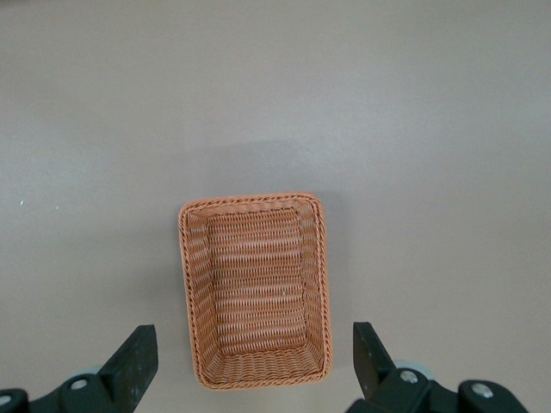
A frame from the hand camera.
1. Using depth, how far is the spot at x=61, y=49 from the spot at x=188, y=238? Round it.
41 cm
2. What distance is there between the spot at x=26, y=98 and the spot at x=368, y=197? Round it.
64 cm
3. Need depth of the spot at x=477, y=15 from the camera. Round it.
58 cm
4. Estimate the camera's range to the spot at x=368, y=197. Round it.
61 cm
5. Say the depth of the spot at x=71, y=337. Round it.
64 cm
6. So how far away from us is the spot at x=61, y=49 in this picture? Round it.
58 cm
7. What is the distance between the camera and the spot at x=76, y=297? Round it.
63 cm
